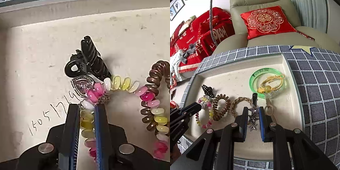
Which one is more in the foreground, the spot at pixel (x=107, y=151) or the spot at pixel (x=23, y=58)?
[A] the spot at pixel (x=23, y=58) [B] the spot at pixel (x=107, y=151)
=> B
How far is the tray at pixel (x=33, y=31) from the spot at pixel (x=132, y=150)?
[A] 10.4 centimeters [B] 15.1 centimeters
=> B
Quick one: the tray at pixel (x=33, y=31) nearer the lens than the spot at pixel (x=132, y=150)?
[A] Yes [B] No
=> B
How much distance lies between the spot at pixel (x=130, y=2) and the spot at pixel (x=23, y=58), point to point?
[A] 48.0 centimeters [B] 24.9 centimeters [C] 6.7 centimeters [D] 12.9 centimeters
=> D
Work out how far the spot at pixel (x=32, y=133) is from the camera's viewpoint.
[A] 14.1 centimeters [B] 7.5 centimeters [C] 4.0 centimeters
=> A
Who's farther from the camera here, the spot at pixel (x=130, y=2) or the spot at pixel (x=153, y=74)?
[A] the spot at pixel (x=130, y=2) [B] the spot at pixel (x=153, y=74)
=> A
